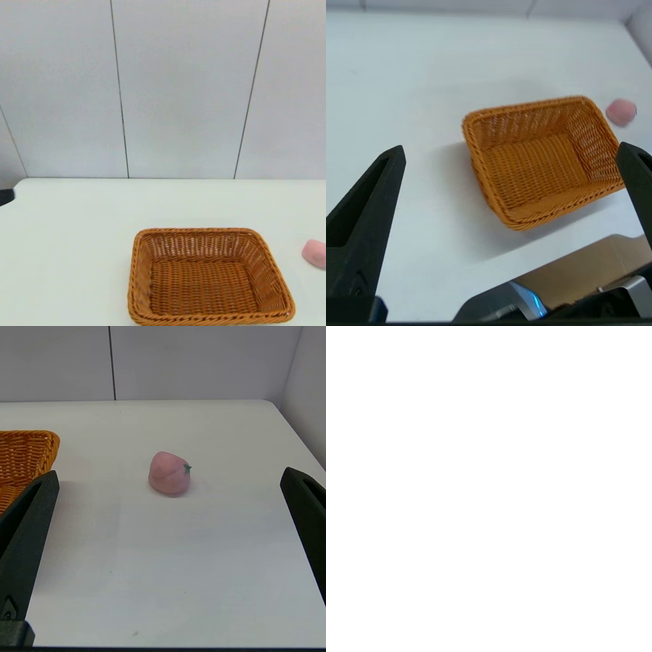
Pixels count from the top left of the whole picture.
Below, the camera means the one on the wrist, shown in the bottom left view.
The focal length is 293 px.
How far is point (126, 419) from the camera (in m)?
0.584
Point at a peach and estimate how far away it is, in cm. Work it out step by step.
Pixel: (169, 472)
Edge pixels: (149, 469), (190, 478)
Size in the image = √((190 - 149)² + (478 - 469)²) = 42 px
Real size ≈ 5.5 cm
Distance from the camera = focal length × real size / size in the image = 293 × 5.5 / 42 = 38.4 cm
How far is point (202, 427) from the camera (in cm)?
54.6
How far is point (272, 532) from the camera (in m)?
0.338
